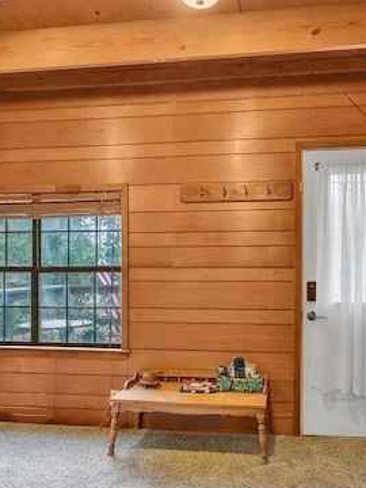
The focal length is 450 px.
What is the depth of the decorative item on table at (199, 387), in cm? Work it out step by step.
Edge pixels: (180, 387), (218, 387)
Physical size: about 23.5 cm
Apparent size = 218 - 180 = 38 px
Depth = focal length * physical size / apparent size = 450 * 23.5 / 38 = 278.3 cm
